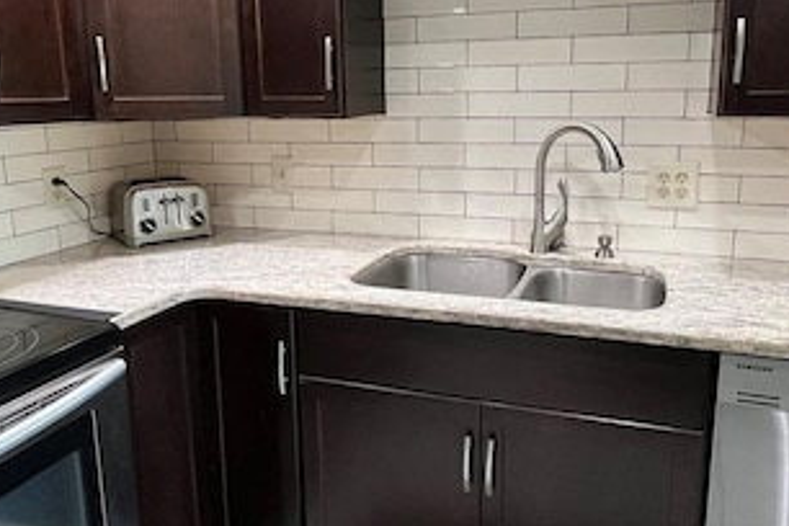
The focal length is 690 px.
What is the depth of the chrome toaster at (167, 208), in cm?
221.7
